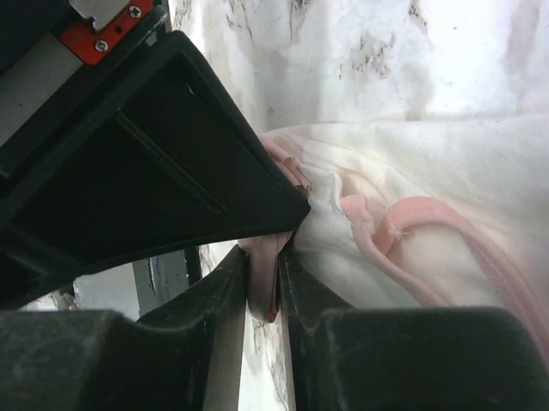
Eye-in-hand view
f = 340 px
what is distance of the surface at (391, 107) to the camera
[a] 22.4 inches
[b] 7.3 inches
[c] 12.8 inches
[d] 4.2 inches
[d] 4.2 inches
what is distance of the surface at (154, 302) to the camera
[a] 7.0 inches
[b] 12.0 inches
[b] 12.0 inches
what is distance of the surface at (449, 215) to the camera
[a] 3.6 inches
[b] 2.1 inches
[a] 3.6 inches
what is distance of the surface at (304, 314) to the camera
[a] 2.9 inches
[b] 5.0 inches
[a] 2.9 inches
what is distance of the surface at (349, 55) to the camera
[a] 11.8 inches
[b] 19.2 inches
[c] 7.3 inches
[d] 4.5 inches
[d] 4.5 inches
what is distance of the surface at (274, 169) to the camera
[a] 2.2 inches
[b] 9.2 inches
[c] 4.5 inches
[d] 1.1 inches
[c] 4.5 inches
